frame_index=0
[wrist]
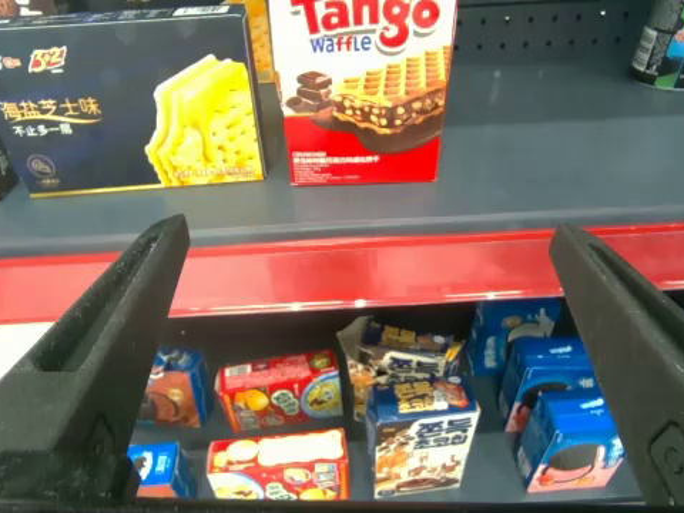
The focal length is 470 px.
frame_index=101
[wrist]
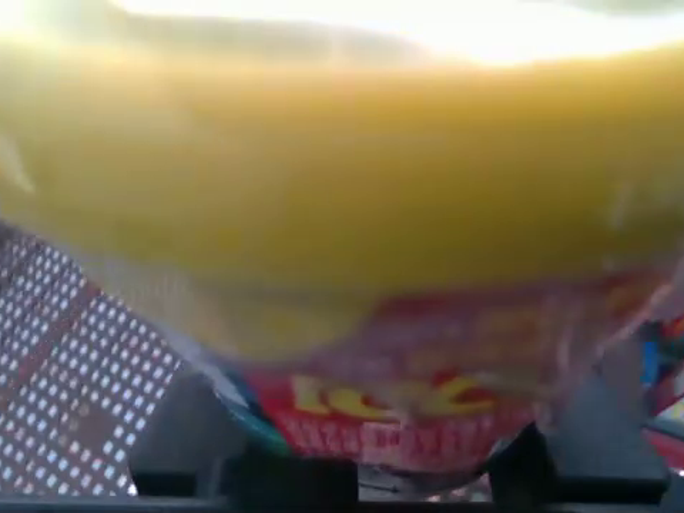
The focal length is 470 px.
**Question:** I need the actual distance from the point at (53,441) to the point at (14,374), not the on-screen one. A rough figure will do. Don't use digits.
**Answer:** Six centimetres

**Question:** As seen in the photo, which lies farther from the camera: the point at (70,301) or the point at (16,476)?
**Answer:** The point at (70,301)

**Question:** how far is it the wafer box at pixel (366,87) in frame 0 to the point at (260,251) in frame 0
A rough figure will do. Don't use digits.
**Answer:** Ten centimetres

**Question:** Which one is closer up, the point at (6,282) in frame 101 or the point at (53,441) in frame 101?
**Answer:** The point at (53,441) in frame 101

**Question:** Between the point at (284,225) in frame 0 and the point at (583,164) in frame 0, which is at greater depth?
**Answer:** The point at (583,164) in frame 0

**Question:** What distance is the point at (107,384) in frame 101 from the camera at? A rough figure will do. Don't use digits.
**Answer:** Thirty-two centimetres

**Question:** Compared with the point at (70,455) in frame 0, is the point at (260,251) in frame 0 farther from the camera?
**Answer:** Yes

